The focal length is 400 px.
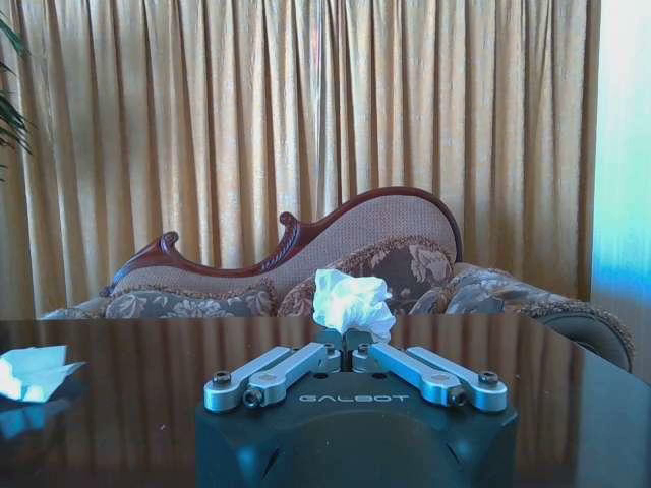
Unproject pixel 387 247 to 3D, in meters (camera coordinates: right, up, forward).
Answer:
(0.266, -0.005, 1.611)

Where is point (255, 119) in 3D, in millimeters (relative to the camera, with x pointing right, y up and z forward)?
(-382, 745, 2328)

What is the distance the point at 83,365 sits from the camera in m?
0.498

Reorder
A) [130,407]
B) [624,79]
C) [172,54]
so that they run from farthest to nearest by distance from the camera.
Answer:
[172,54] → [624,79] → [130,407]

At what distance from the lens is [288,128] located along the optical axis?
231.8 cm

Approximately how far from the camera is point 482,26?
2.310 m

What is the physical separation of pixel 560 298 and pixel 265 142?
1772 millimetres

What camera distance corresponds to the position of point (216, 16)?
2.288 metres

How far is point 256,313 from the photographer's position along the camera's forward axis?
1.630 meters

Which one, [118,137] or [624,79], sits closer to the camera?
[624,79]

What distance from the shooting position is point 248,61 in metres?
2.315

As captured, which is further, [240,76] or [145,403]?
[240,76]

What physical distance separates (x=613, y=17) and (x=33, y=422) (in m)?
2.501

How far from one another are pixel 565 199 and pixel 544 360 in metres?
2.274

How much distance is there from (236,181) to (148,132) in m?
0.607

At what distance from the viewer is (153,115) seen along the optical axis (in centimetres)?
235.1

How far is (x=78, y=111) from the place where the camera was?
2.335m

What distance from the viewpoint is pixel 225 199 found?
2.373 meters

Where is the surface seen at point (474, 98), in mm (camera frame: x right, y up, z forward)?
(910, 881, 2347)

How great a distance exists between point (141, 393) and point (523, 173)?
2466mm

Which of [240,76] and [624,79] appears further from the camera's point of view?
[240,76]

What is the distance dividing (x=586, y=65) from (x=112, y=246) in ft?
9.936

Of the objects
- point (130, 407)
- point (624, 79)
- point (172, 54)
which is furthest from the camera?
point (172, 54)
